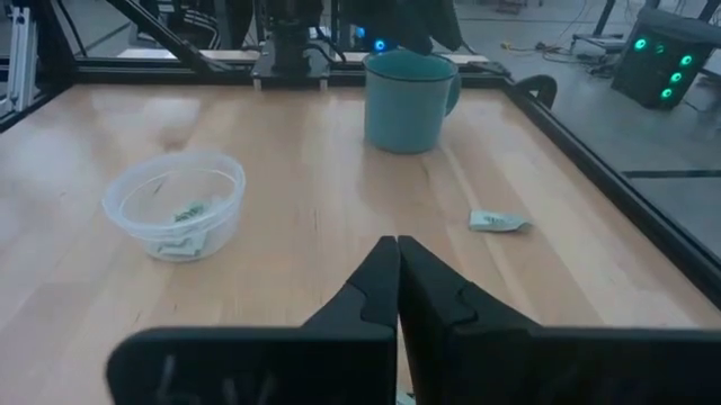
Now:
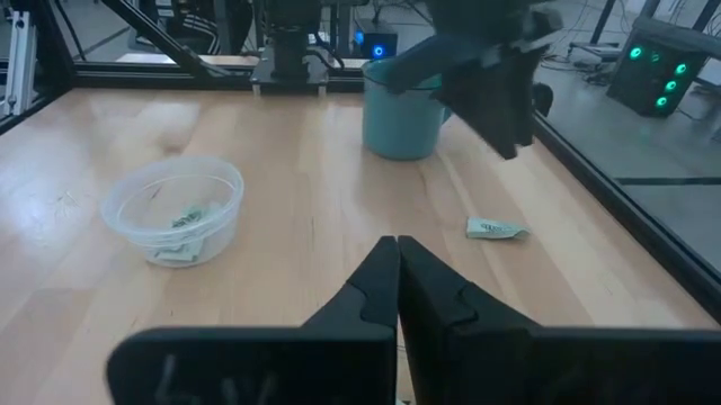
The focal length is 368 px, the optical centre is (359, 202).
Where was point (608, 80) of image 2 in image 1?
[613, 72]
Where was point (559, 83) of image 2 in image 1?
[562, 76]
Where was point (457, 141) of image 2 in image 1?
[460, 133]
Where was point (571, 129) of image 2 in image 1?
[575, 123]
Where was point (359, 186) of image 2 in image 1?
[362, 179]
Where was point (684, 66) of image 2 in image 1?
[689, 58]
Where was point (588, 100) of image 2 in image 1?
[592, 93]
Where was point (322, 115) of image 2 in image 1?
[324, 109]
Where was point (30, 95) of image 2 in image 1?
[32, 91]
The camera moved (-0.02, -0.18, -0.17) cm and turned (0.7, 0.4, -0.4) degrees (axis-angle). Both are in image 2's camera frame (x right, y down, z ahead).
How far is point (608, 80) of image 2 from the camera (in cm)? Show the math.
In image 1: (613, 72)
Lens distortion: small
With the camera's turn undone = (613, 72) rotated by (-0.7, -0.4, 0.4) degrees = (609, 79)
Parallax in x = 609 - 608 = 1 px, too small to triangulate
Depth by eye ~ 326.2 cm
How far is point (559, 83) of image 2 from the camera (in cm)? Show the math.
In image 1: (562, 76)
Lens distortion: small
With the camera's turn undone = (562, 76) rotated by (-0.7, -0.4, 0.4) degrees = (559, 83)
Parallax in x = 559 - 559 = 0 px, too small to triangulate
Depth by eye ~ 328.7 cm
